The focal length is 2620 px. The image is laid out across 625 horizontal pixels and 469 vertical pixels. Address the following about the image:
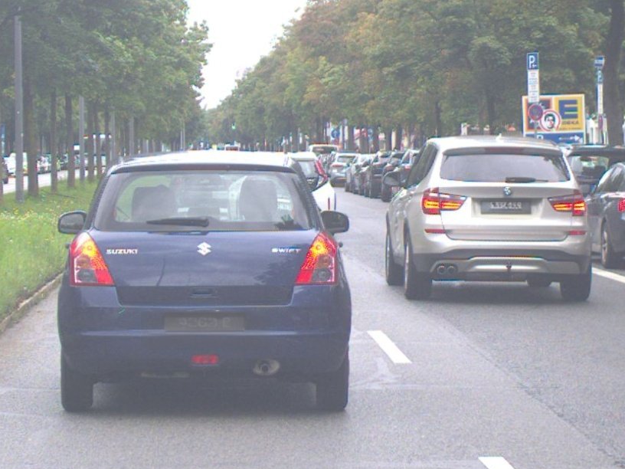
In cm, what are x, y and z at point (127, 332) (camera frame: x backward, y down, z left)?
(-1402, 52, 99)

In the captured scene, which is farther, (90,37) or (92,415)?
(90,37)

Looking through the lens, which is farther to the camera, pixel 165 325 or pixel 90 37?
pixel 90 37

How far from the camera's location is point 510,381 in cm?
1733

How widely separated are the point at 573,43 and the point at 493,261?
4682 centimetres

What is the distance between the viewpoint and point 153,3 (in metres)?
53.2

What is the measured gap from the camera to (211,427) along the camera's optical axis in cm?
1424

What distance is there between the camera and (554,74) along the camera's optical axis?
2519 inches

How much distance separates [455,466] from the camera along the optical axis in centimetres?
1280

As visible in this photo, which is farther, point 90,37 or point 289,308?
point 90,37

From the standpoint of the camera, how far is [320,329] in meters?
14.1

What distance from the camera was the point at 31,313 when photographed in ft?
70.8

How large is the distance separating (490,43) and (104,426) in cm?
5928

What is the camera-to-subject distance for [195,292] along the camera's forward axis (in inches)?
554

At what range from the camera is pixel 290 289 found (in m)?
14.1

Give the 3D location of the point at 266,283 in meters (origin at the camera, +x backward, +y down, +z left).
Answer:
(-14.08, 0.26, 0.25)

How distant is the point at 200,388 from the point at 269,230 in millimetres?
1035

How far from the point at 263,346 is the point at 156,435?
0.74 m

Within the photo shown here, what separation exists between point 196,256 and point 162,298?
294 mm

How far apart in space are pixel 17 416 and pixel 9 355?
4.31m

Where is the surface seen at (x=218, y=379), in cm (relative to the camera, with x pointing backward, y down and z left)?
(-1400, 77, 50)
